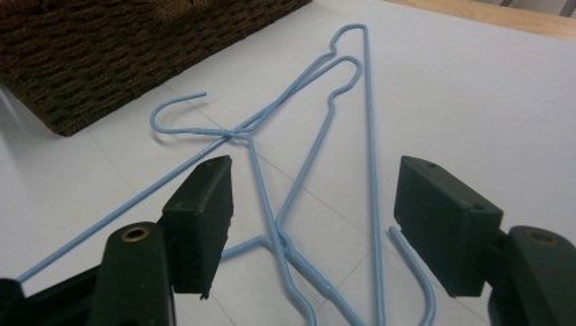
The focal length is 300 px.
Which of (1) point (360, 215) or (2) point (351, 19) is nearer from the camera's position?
(1) point (360, 215)

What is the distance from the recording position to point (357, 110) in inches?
10.41

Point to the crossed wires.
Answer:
[284,237]

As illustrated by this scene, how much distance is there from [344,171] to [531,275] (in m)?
0.168

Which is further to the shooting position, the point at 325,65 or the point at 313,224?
the point at 325,65

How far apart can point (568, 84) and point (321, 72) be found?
0.214 meters

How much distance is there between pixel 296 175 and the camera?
0.226 m

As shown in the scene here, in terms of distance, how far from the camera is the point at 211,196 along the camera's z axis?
0.079 meters

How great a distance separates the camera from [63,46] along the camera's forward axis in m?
0.256

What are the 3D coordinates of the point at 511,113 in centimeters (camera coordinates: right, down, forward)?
(18.2, -4.0, 23.7)

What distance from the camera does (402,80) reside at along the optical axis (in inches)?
11.17

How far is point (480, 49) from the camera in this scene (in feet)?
0.986

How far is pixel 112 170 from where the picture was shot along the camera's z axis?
0.255 metres

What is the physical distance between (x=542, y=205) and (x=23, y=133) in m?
0.455

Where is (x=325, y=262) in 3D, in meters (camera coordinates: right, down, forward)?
(0.023, 0.061, 0.179)

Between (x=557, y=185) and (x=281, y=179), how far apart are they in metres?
0.183

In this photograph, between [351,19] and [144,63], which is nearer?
[144,63]

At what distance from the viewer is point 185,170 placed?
0.244m
